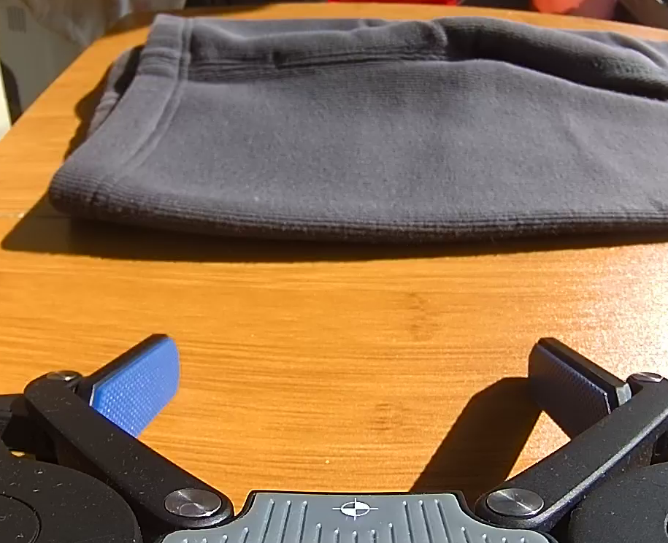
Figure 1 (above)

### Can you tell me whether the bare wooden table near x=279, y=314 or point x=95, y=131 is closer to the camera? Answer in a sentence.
Comparing the bare wooden table near x=279, y=314 with point x=95, y=131, the nearer to the camera is the bare wooden table near x=279, y=314.

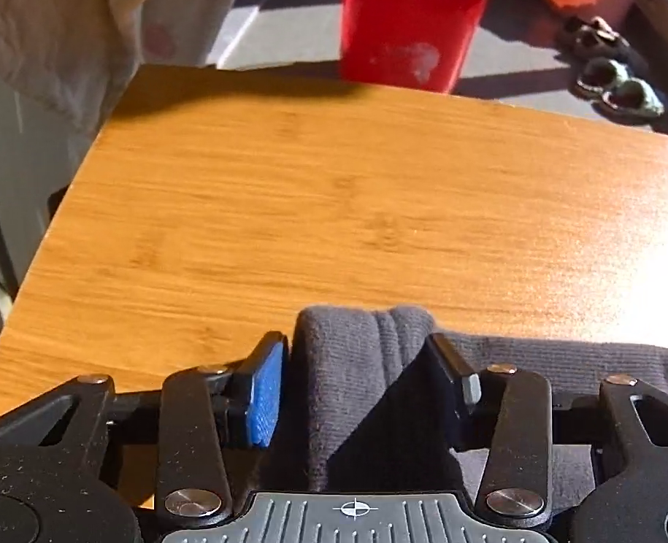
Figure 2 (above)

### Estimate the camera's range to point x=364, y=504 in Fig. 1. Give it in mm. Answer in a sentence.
The camera sees point x=364, y=504 in Fig. 1 at a depth of 66 mm.

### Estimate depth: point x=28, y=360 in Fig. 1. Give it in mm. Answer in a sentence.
The photo places point x=28, y=360 in Fig. 1 at a depth of 161 mm.

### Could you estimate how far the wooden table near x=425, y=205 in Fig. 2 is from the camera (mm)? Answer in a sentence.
The wooden table near x=425, y=205 in Fig. 2 lies at roughly 228 mm from the camera.

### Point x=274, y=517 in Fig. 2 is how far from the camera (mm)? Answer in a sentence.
From where the picture was taken, point x=274, y=517 in Fig. 2 is about 63 mm away.

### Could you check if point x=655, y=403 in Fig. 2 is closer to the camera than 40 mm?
No

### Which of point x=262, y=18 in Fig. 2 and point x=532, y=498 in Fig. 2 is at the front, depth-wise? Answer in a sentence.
In the depth comparison of point x=262, y=18 in Fig. 2 and point x=532, y=498 in Fig. 2, the closer one is point x=532, y=498 in Fig. 2.

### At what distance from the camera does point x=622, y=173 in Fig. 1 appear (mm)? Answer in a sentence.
Point x=622, y=173 in Fig. 1 lies at roughly 215 mm from the camera.

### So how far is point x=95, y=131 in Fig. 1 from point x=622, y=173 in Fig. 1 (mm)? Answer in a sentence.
The distance separating point x=95, y=131 in Fig. 1 and point x=622, y=173 in Fig. 1 is roughly 241 mm.

